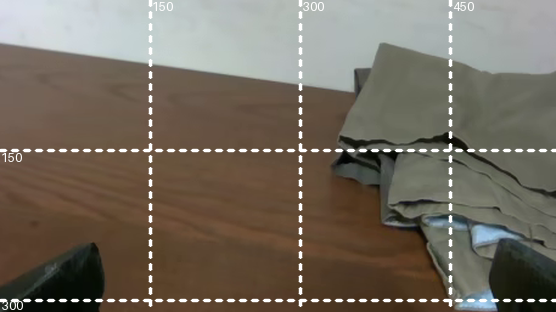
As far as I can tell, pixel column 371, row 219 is 37 centimetres from the camera.
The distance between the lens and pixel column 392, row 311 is 29 centimetres.
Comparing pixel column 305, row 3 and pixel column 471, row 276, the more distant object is pixel column 305, row 3.
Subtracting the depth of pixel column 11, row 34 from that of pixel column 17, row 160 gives -26 centimetres.
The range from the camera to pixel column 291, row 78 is 62 centimetres.
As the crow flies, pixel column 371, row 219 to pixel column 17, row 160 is 36 centimetres.
